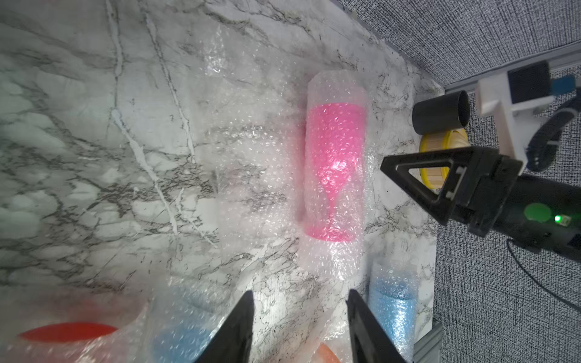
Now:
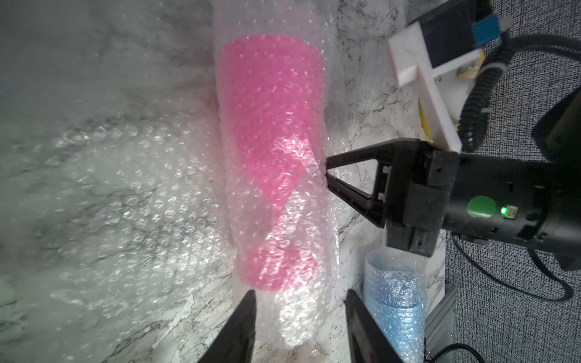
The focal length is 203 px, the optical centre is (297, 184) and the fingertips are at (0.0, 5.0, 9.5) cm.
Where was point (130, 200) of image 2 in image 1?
[254, 173]
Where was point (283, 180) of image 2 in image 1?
[339, 179]
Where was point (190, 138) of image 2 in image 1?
[288, 146]
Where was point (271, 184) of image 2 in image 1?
[331, 181]
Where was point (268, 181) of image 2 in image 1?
[329, 179]
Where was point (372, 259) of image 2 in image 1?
[379, 261]
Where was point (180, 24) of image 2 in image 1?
[295, 86]
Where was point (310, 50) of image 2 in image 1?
[361, 109]
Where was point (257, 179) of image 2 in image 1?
[323, 177]
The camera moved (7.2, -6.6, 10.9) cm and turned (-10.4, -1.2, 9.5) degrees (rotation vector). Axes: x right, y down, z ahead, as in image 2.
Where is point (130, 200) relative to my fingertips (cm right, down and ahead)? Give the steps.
Match in image 1: (254, 173)
Lens distortion: small
With the camera's turn undone = (254, 173) rotated by (10.4, 1.2, -9.5) degrees = (253, 143)
Parallax in x = 253 − 130 = 123 px
Pixels from centre = 253 − 297 = -44 px
Depth = (focal length × move right − pixels from centre × move ahead) ÷ parallax = (203 × 7.2 − (-44) × 10.9) ÷ 123 = (1461.6 − (-479.6)) ÷ 123 = 1941.2 ÷ 123 = 15.8 cm
Right of the camera = (x − centre x) × depth ÷ focal length = (130 − 297) × 15.8 ÷ 203 = -13.0 cm
Down from the camera = (y − centre y) × depth ÷ focal length = (200 − 184) × 15.8 ÷ 203 = 1.2 cm
From the fingertips = (right, down, depth) − fingertips = (-13.0, 1.2, 15.8) − (0.0, 5.0, 9.5) = (-13.0, -3.8, 6.3) cm
If I closed now, would that point be between the fingertips? no
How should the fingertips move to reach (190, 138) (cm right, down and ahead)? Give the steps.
Match in image 1: (288, 146)
Lens distortion: small
With the camera's turn undone = (288, 146) rotated by (10.4, 1.2, -9.5) degrees = (282, 108)
Parallax in x = 282 − 190 = 92 px
Pixels from centre = 282 − 297 = -15 px
Depth = (focal length × move right − pixels from centre × move ahead) ÷ parallax = (203 × 7.2 − (-15) × 10.9) ÷ 92 = (1461.6 − (-163.5)) ÷ 92 = 1625.1 ÷ 92 = 17.7 cm
Right of the camera ≈ -9.4 cm
Down from the camera ≈ -3.7 cm
From the fingertips = (right, down, depth) − fingertips = (-9.4, -3.7, 17.7) − (0.0, 5.0, 9.5) = (-9.4, -8.7, 8.2) cm
If I closed now, would that point be between the fingertips? no
